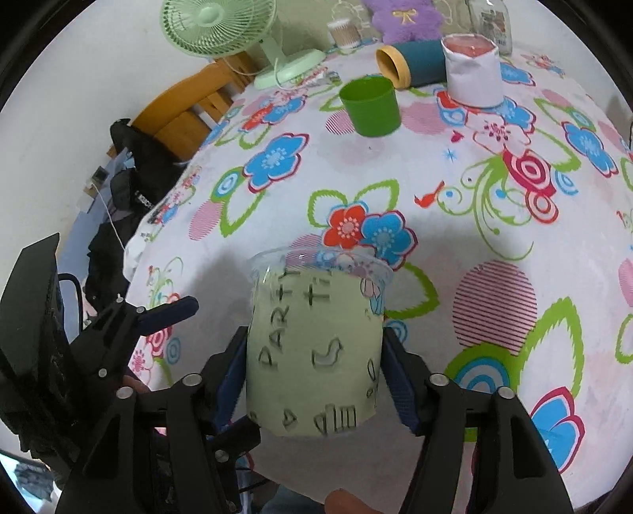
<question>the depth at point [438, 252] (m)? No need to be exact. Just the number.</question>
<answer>0.14</answer>
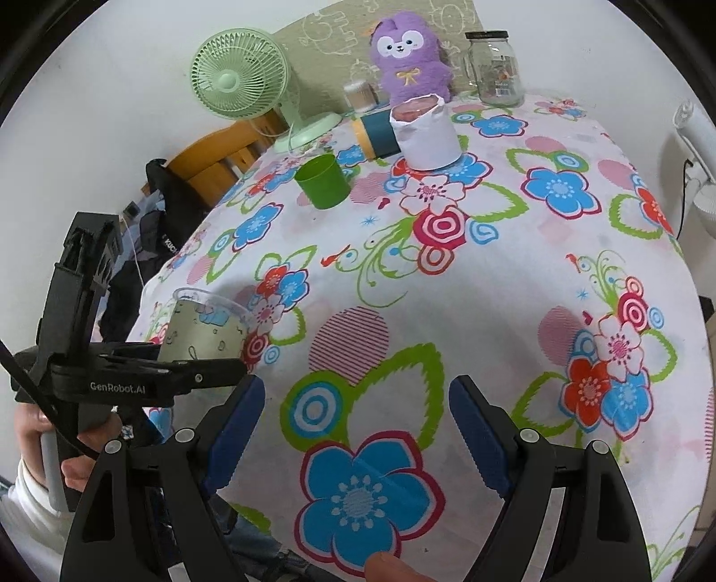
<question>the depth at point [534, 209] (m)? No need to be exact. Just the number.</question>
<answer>0.19</answer>
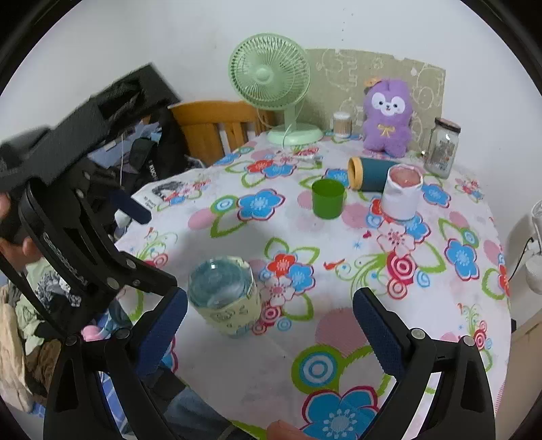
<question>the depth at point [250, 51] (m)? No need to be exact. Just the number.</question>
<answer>0.37</answer>
